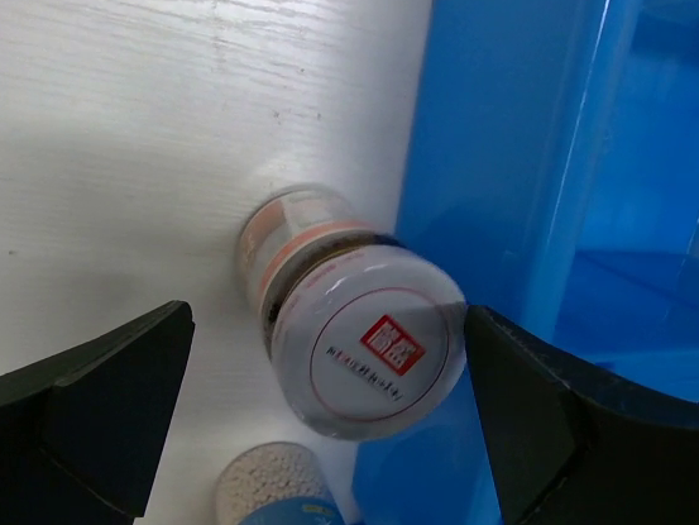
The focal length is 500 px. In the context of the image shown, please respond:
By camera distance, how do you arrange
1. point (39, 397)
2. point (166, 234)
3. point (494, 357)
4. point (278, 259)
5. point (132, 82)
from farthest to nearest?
point (166, 234) → point (132, 82) → point (278, 259) → point (494, 357) → point (39, 397)

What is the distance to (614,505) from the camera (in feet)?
0.22

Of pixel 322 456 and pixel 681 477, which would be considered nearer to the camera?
pixel 681 477

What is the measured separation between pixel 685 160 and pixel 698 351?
0.17 metres

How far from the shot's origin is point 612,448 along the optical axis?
0.07m

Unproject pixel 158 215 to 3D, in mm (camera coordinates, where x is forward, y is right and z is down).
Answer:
(201, -78, -19)

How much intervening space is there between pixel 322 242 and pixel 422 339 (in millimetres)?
41

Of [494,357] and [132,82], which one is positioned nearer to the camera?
[494,357]

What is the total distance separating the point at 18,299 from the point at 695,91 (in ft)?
1.14

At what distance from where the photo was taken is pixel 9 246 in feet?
0.61

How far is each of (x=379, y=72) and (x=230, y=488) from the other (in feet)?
0.68

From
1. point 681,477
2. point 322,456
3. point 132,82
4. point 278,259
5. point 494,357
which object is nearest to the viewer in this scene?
point 681,477

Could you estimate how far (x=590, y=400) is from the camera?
0.251ft

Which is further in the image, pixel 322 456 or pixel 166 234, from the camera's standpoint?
pixel 322 456

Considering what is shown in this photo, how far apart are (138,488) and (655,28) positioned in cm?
29.8

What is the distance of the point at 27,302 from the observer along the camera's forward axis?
19.5cm

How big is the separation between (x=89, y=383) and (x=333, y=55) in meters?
0.16

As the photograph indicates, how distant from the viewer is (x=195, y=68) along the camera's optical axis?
0.19 m

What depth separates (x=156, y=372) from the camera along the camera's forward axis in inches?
4.86

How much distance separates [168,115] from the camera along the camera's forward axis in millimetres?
190

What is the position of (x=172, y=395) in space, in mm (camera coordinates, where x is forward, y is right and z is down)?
(135, -49, 36)

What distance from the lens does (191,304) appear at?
21.8 cm

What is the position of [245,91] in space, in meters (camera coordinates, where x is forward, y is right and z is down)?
(0.197, -0.041, -0.068)
